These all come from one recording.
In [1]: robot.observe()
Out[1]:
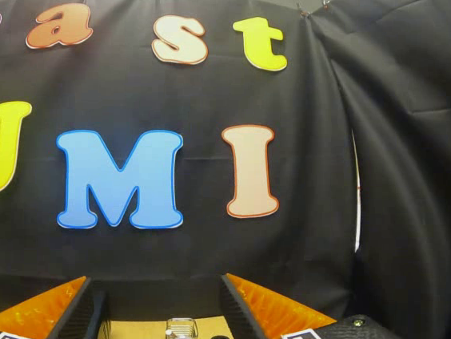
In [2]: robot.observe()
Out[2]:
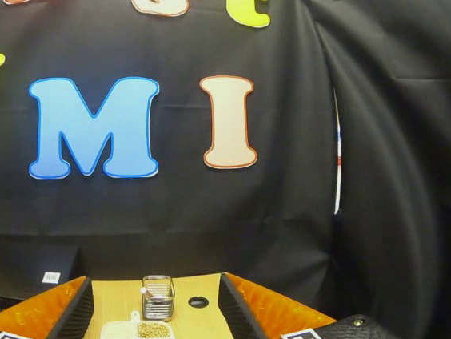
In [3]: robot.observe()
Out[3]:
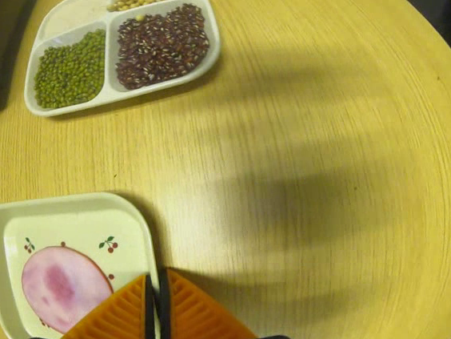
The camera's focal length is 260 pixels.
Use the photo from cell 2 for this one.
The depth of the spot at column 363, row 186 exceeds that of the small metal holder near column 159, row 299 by 8.6 in.
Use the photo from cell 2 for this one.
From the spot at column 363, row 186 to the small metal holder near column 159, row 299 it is 27.4 in.
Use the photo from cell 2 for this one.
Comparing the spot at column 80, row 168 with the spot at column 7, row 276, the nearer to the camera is the spot at column 7, row 276.
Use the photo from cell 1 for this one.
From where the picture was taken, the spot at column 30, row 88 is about 20.6 in away.
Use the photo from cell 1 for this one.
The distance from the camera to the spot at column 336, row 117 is 33.3 in.
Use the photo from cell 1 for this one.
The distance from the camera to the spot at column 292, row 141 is 31.5 in.
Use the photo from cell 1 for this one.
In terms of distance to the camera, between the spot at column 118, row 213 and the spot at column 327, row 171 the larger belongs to the spot at column 327, row 171.
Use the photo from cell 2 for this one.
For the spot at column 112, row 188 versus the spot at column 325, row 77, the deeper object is the spot at column 325, row 77.
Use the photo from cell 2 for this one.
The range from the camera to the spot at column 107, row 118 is 22.0 in.
